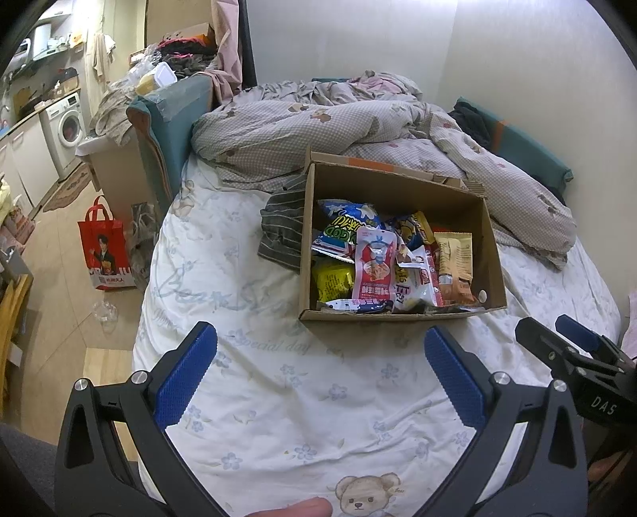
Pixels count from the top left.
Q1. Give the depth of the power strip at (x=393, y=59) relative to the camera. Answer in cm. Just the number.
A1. not in this picture

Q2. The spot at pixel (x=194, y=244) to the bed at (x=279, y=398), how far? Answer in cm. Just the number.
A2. 28.4

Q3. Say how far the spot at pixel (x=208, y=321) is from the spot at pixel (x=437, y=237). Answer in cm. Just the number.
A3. 33.5

